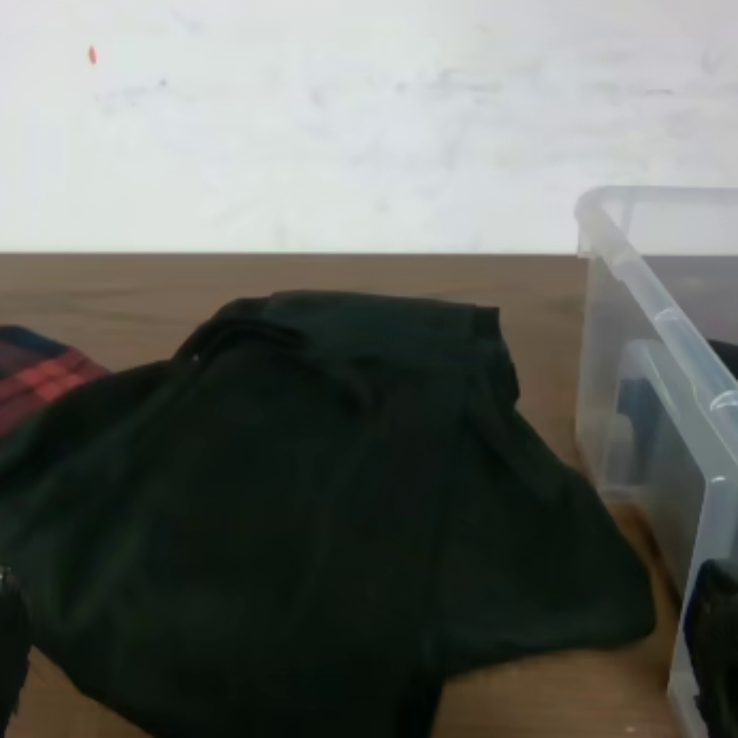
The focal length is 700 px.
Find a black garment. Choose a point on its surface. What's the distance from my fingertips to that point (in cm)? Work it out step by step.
Where the fingertips would meet: pixel (336, 601), depth ≈ 9.5 cm
Black garment: pixel (289, 521), depth ≈ 27.6 cm
Ahead = object depth − fingertip depth = 27.6 − 9.5 = 18.1 cm
Right of the fingertips ≈ -2.1 cm
Down from the fingertips ≈ 3.2 cm
Distance = √(ahead² + right² + down²) = √(18.1² + (-2.1)² + 3.2²) = 18.5 cm
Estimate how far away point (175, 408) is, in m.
0.332
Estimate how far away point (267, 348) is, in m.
0.380
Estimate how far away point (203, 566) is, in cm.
25.6
